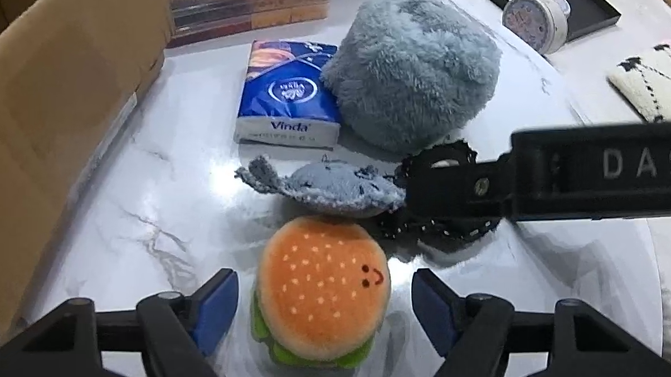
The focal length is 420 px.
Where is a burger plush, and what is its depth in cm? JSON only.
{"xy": [323, 297], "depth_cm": 12.9}
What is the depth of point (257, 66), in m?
0.223
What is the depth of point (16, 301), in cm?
12.4
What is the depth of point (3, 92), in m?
0.108
